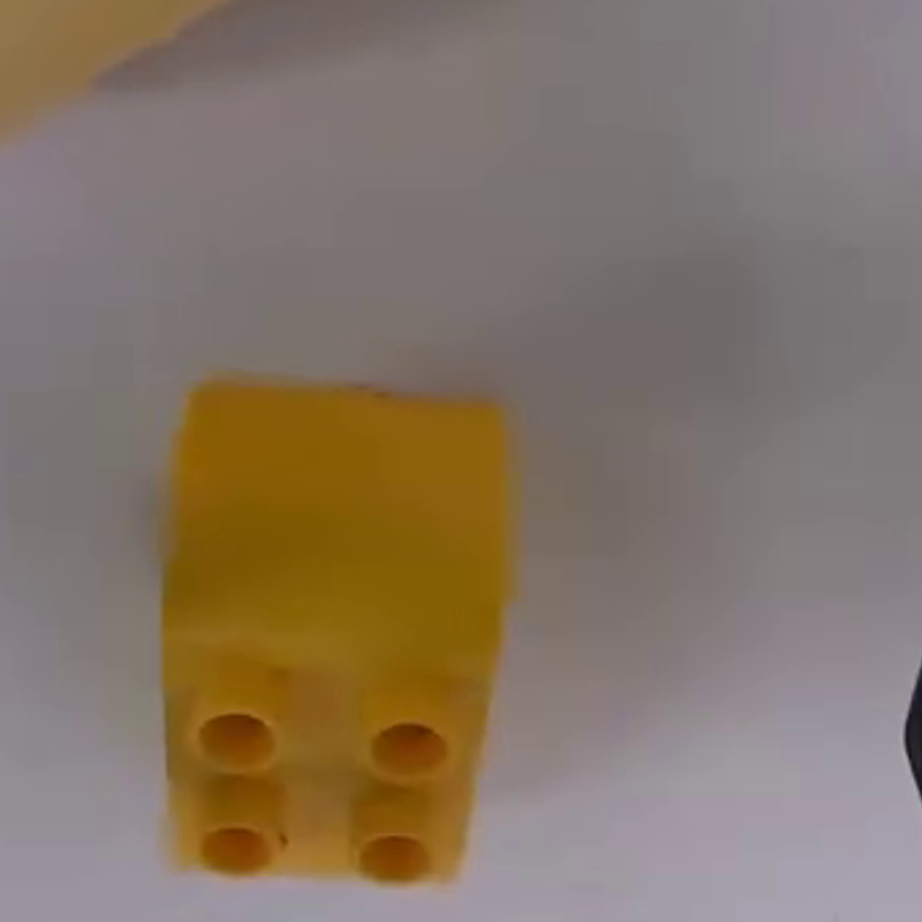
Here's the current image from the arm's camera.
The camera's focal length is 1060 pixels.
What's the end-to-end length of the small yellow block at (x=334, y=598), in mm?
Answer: Looks like 48 millimetres.
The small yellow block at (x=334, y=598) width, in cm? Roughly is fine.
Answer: Close to 3 centimetres.
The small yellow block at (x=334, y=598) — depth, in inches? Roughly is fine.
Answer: 4 inches, roughly.
